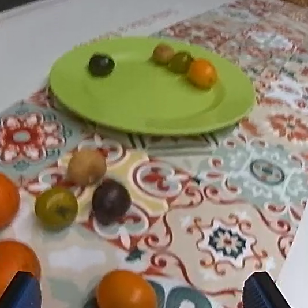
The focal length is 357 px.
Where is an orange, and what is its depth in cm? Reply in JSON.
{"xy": [127, 299], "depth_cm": 17.6}
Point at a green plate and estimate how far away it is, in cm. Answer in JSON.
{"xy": [137, 105], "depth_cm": 35.1}
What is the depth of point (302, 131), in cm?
35.1
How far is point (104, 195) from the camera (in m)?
0.23
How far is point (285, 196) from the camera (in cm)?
27.6
